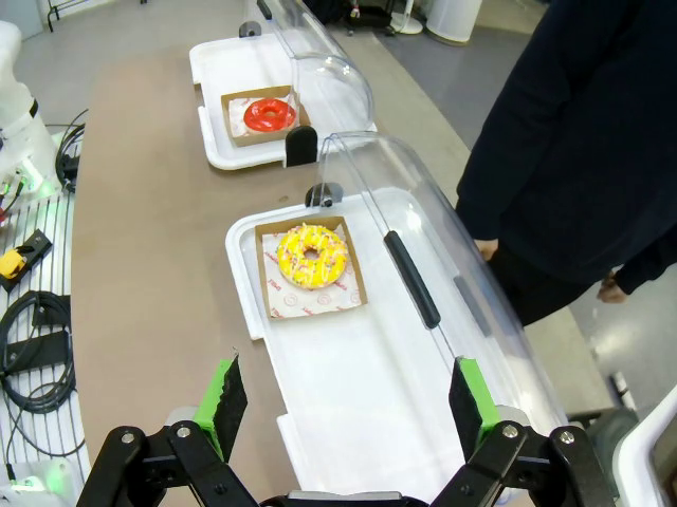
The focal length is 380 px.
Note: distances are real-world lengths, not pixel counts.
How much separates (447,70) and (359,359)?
272.6 cm

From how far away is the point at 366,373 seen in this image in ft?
1.51

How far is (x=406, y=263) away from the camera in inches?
12.58

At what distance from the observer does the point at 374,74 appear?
92.60 inches

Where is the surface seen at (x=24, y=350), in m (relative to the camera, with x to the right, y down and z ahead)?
(-0.576, 0.162, 0.520)

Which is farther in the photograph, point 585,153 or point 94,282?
point 94,282

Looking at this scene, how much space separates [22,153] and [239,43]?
1.891 feet

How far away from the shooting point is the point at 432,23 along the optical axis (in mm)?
2794

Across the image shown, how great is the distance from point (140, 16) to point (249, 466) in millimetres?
3630

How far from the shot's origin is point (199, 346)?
1.505ft

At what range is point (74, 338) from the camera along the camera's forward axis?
17.09 inches

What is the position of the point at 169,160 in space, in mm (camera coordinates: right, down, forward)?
(-296, -179, 611)

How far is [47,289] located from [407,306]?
68.2cm

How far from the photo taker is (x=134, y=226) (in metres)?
0.54

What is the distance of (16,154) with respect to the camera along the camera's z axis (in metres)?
0.61

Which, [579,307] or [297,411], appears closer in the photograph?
[297,411]

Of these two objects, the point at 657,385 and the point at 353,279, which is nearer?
the point at 353,279
